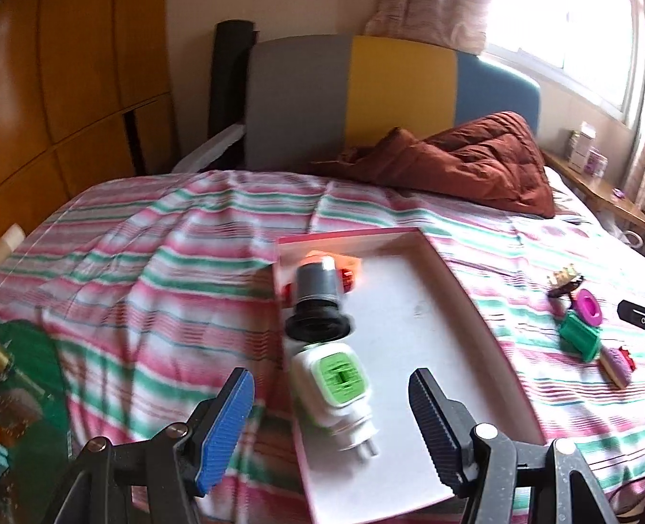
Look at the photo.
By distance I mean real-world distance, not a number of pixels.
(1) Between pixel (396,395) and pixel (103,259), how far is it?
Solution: About 17.8in.
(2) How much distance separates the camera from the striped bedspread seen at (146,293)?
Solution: The depth is 12.2in.
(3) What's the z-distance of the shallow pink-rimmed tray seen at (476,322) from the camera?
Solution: 10.2in.
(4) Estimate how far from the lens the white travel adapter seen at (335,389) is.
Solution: It's 7.2in away.
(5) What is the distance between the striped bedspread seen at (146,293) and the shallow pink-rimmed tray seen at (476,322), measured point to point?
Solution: About 14.6in, straight-line.
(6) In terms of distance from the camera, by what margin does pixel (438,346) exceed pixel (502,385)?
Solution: Roughly 1.8in farther from the camera.
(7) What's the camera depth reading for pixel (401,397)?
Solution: Its depth is about 8.6in.
